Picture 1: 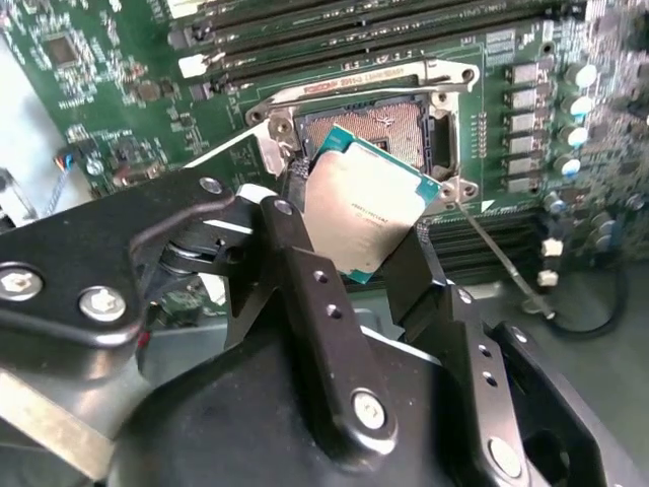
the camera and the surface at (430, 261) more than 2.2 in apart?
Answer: Yep.
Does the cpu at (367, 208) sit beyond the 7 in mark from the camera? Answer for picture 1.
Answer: Nope.
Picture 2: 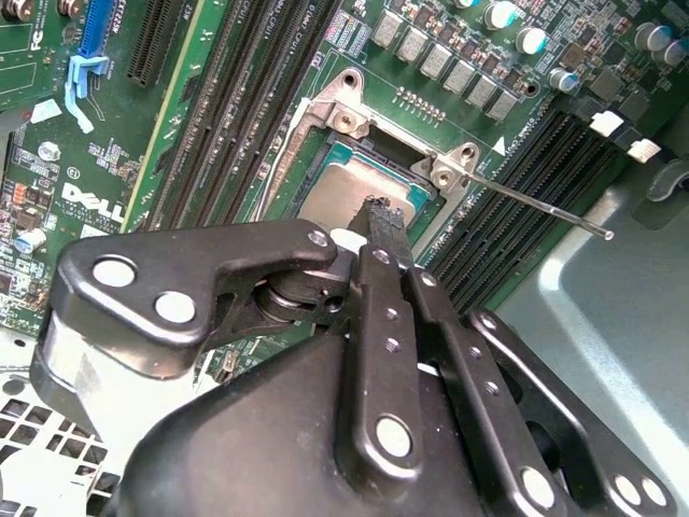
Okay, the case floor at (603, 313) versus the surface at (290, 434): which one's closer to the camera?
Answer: The surface at (290, 434).
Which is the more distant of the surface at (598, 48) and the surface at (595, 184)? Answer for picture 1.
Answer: The surface at (595, 184).
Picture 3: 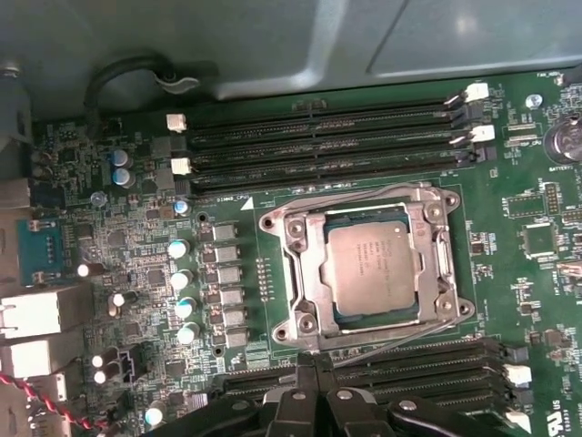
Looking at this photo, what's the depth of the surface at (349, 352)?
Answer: 7.0 in.
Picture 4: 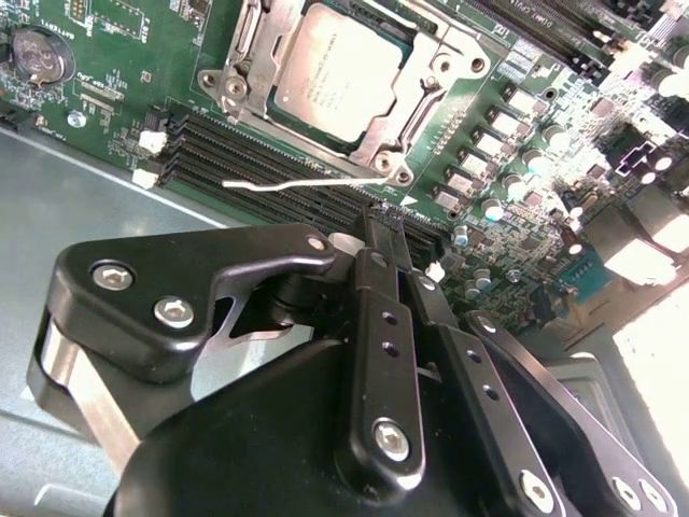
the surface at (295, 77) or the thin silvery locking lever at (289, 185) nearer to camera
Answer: The surface at (295, 77).
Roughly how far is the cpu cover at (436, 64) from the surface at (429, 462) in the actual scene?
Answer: 5.5 in.
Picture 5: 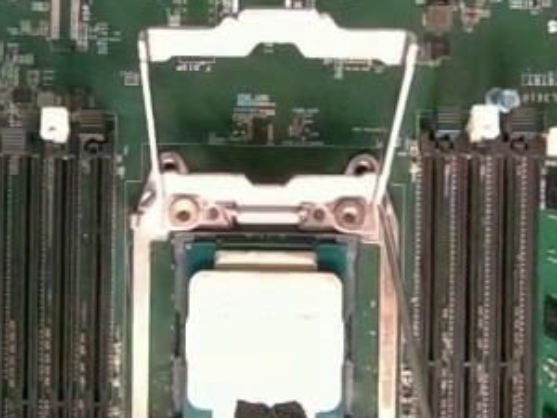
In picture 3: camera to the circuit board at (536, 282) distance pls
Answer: 7.3 in.
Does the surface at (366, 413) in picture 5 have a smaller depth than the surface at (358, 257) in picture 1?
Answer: Nope.
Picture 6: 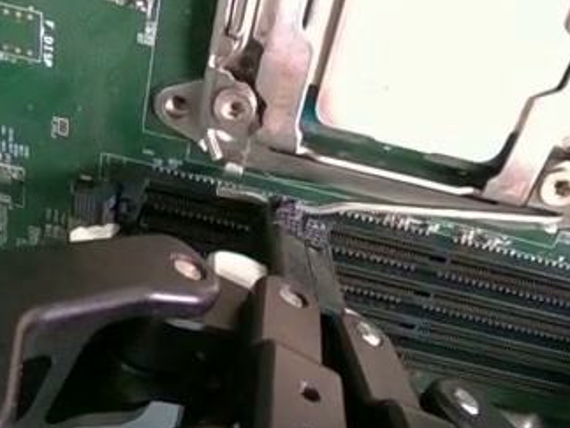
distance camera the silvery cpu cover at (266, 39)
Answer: 5.4 in.
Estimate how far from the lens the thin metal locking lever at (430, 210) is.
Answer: 6.2 in.
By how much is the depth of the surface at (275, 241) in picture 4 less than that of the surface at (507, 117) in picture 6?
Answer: 1.4 in.
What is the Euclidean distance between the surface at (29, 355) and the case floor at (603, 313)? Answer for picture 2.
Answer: 11.7 in.
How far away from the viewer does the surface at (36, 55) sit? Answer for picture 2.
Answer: 4.8 in.
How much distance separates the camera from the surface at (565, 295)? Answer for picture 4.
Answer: 8.7 in.
